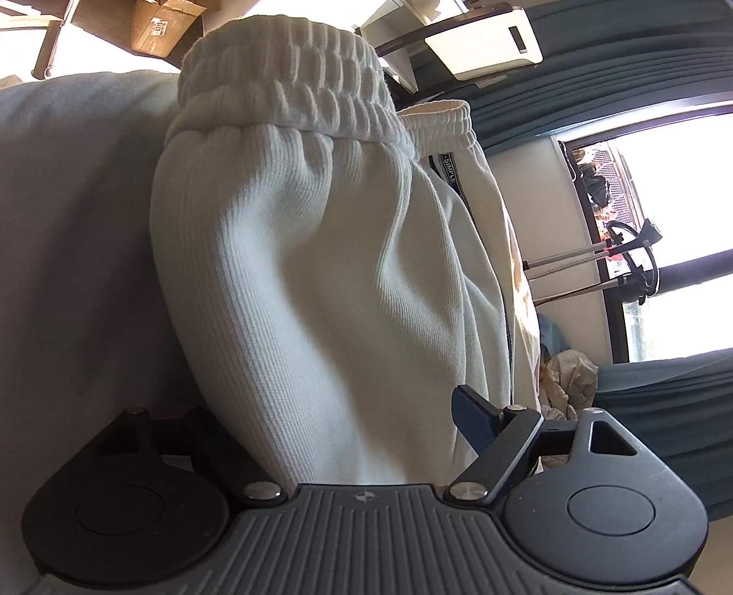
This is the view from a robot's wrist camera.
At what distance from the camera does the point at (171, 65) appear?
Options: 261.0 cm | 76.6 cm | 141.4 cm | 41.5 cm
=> 76.6 cm
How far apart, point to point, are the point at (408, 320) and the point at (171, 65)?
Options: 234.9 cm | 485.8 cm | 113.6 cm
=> 113.6 cm
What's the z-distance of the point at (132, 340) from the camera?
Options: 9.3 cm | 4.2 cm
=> 9.3 cm
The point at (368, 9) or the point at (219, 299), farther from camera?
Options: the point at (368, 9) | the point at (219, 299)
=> the point at (368, 9)
